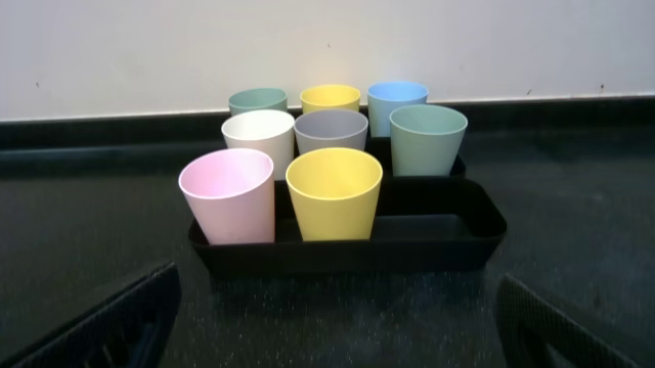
How long would a straight line from the pink cup at (226, 178) to the black tray at (440, 226) be? Tell me briefly.

Straight line: 21.0 centimeters.

What's the grasp width for the pink cup at (226, 178)? Tell me briefly.

Just about 6.5 centimeters.

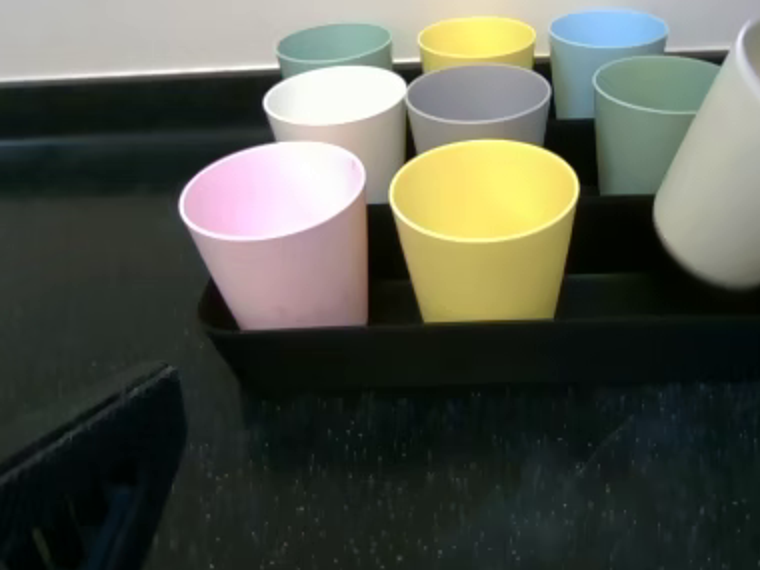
How long would a straight line from the pink cup at (275, 201) to the yellow cup at (483, 197) be? Tell me briefly.

Straight line: 9.3 centimeters.

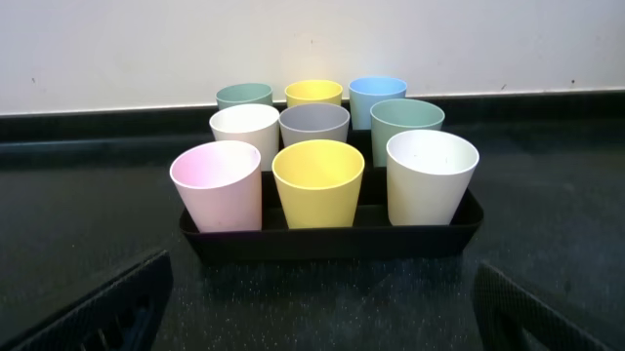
How long would a straight line from the white cup at (433, 159) to the black tray at (372, 240) be? Tell me briefly.

Straight line: 9.5 centimeters.

